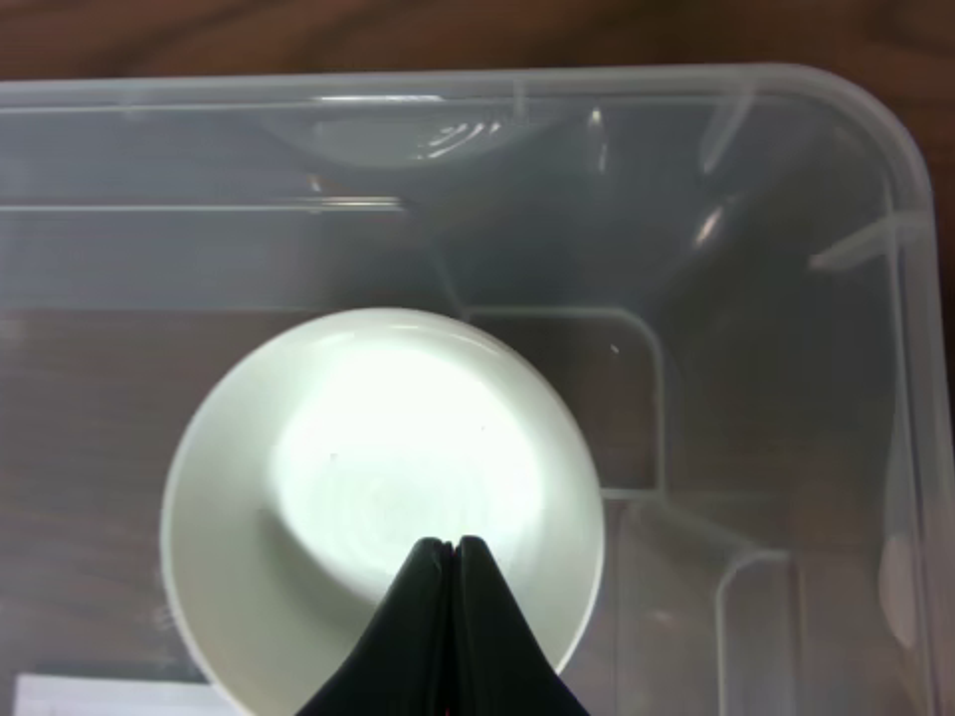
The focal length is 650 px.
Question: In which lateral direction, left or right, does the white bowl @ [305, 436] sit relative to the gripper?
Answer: left

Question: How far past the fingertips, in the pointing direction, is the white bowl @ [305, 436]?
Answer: 100 millimetres

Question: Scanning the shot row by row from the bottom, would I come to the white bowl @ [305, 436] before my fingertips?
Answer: no

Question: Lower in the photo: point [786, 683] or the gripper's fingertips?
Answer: point [786, 683]

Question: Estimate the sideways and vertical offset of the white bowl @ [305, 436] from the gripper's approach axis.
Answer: 44 millimetres left, then 35 millimetres down

